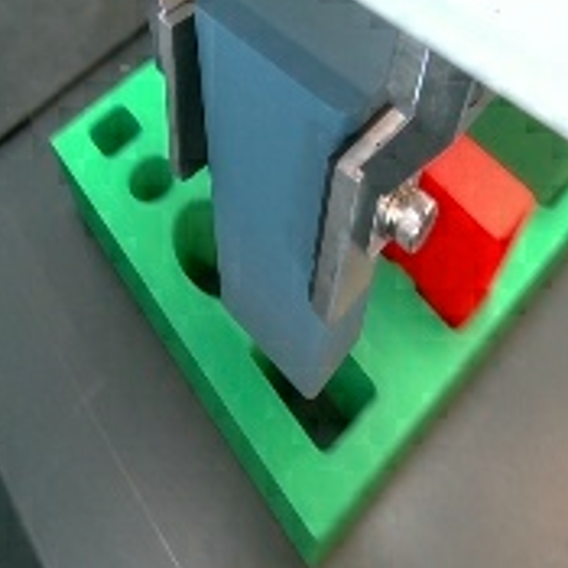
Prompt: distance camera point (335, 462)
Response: about 216mm

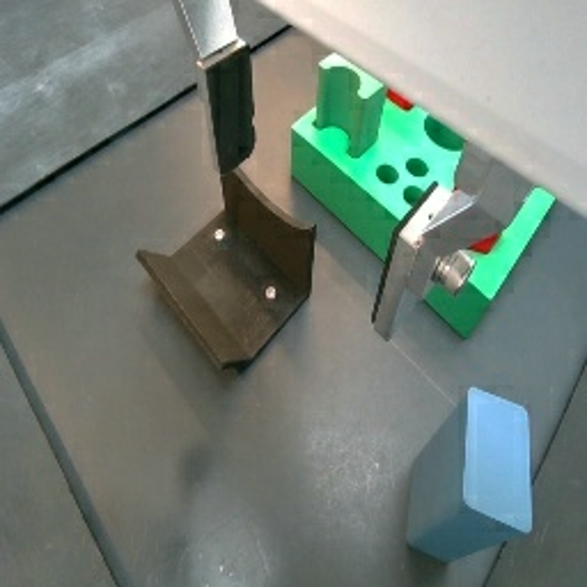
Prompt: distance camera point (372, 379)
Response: about 309mm

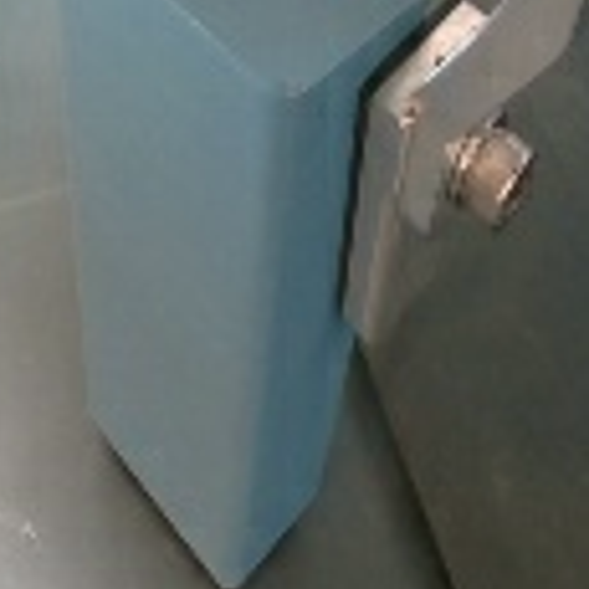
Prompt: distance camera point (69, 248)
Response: about 220mm

